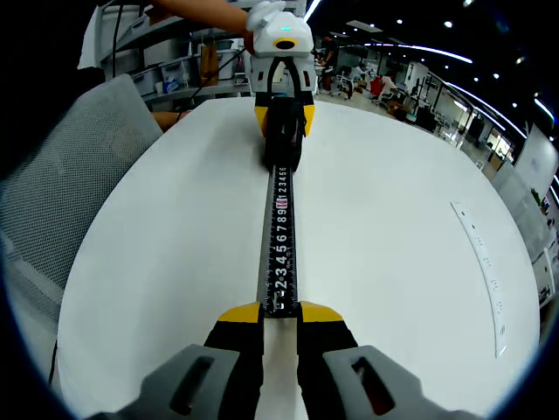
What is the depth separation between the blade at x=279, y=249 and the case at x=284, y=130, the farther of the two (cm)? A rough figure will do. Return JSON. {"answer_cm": 5}
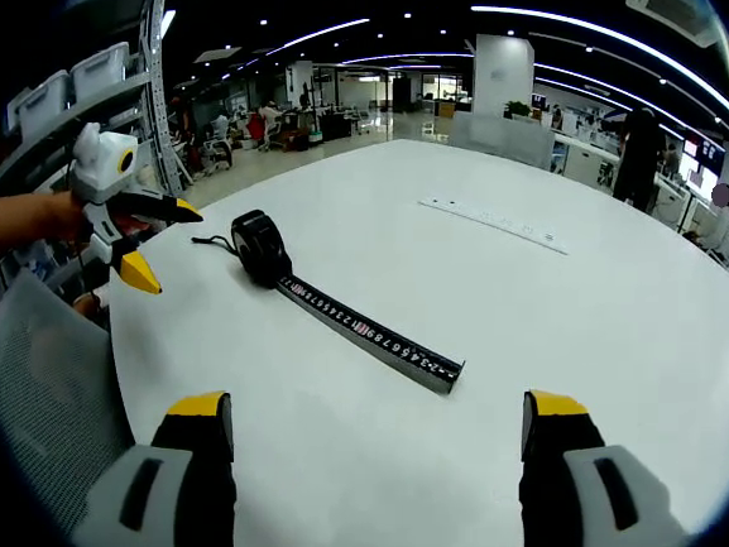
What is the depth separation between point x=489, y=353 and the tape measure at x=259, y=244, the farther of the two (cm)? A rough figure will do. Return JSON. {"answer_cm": 7}
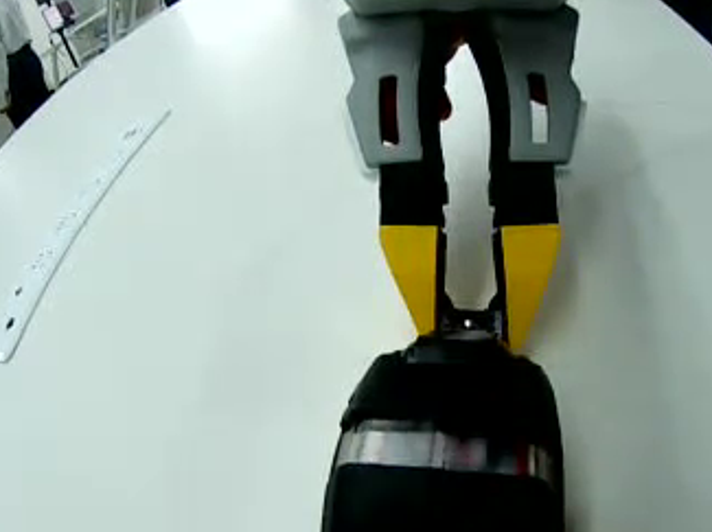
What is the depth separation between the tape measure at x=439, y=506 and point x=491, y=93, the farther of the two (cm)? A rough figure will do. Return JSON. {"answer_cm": 9}
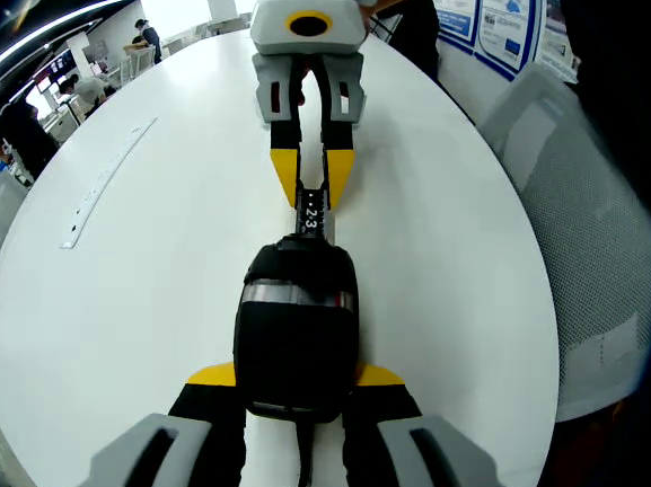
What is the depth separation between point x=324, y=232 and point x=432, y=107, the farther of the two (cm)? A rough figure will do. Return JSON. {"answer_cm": 15}
